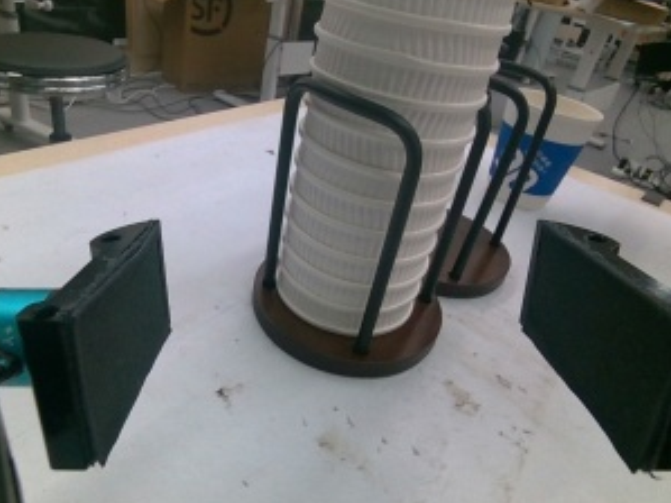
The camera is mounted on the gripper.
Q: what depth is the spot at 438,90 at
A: 185 mm
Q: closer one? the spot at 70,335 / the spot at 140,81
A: the spot at 70,335
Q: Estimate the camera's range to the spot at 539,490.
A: 211 mm
